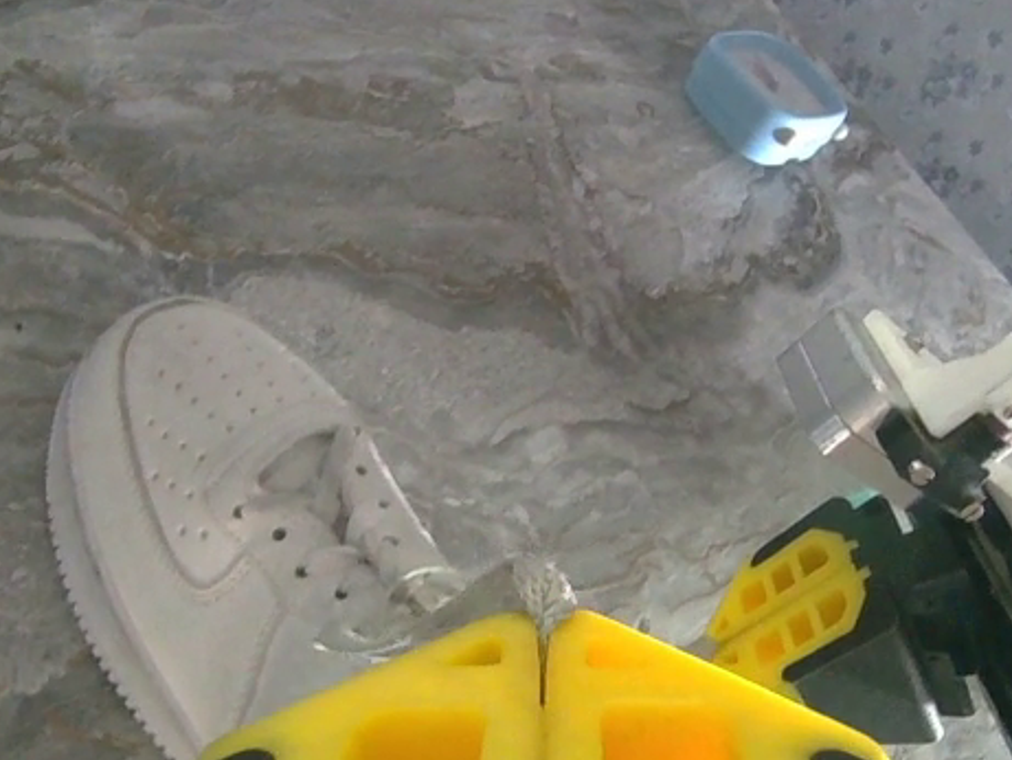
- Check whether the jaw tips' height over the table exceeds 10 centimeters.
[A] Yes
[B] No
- [A]
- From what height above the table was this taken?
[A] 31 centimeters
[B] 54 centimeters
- [A]
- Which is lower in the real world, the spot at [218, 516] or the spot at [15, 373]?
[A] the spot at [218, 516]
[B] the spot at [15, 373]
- [B]
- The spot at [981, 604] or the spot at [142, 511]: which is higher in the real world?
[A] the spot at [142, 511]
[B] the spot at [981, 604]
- [B]
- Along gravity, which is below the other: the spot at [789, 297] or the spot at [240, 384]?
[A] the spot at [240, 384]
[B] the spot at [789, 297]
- [B]
